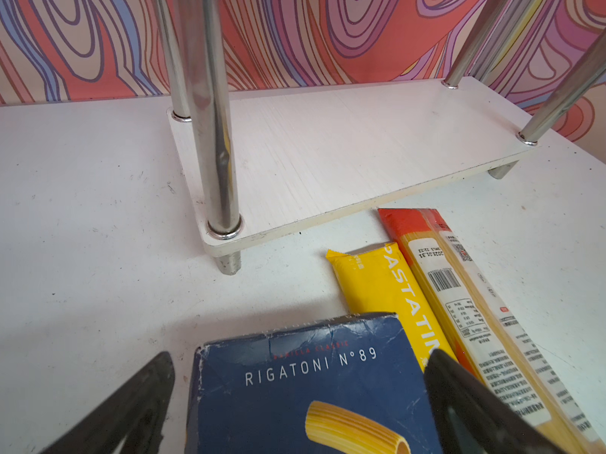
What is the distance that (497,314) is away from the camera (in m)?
0.251

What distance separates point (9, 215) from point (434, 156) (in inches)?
18.87

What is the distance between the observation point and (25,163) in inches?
11.68

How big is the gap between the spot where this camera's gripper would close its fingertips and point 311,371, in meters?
0.074

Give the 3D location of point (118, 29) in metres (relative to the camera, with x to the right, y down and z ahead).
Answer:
(-0.276, -0.276, 0.368)

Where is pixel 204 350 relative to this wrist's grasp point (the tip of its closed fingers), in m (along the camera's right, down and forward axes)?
(-0.056, 0.019, 0.055)

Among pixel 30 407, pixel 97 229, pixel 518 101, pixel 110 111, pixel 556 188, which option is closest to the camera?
pixel 30 407

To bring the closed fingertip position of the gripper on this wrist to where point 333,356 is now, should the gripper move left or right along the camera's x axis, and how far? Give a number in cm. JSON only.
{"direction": "right", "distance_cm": 2.3}

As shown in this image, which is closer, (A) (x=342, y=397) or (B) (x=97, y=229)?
(A) (x=342, y=397)

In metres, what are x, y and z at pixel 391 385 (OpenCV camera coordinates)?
(0.056, 0.094, 0.164)

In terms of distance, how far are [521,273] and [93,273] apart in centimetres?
47.8

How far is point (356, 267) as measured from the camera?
0.842 ft

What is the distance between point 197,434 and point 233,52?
1.697 ft

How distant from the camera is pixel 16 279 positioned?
0.223 meters

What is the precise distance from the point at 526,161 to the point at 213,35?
590mm

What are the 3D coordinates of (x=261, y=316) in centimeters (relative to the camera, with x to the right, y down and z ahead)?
(-3.9, 7.9, 24.0)

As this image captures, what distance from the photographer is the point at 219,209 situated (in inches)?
7.31

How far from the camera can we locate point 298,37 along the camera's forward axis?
1.591 feet

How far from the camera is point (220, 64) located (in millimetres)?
120

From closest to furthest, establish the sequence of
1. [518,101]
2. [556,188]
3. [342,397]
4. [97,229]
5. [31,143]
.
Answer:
[342,397] → [97,229] → [31,143] → [556,188] → [518,101]

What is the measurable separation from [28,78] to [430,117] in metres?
0.597

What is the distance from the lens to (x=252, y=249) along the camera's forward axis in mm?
280

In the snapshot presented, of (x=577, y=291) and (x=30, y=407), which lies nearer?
(x=30, y=407)

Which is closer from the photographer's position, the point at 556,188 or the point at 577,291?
the point at 577,291

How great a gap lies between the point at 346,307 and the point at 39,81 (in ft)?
1.754

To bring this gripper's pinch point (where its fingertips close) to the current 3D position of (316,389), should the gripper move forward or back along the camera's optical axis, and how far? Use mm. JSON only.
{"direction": "forward", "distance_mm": 61}

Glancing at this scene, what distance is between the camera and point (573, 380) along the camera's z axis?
0.255 m
